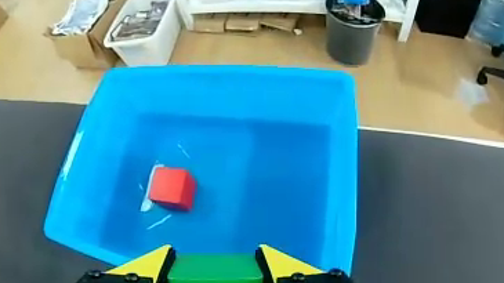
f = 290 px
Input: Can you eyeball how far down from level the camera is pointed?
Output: 61°.
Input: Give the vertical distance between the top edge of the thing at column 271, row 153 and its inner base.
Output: 70 mm.
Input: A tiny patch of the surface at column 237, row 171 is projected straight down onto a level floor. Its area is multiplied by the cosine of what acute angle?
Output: 2°.
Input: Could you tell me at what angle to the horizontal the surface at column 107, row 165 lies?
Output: 83°.
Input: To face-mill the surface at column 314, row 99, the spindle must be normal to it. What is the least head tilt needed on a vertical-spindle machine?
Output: 88°.
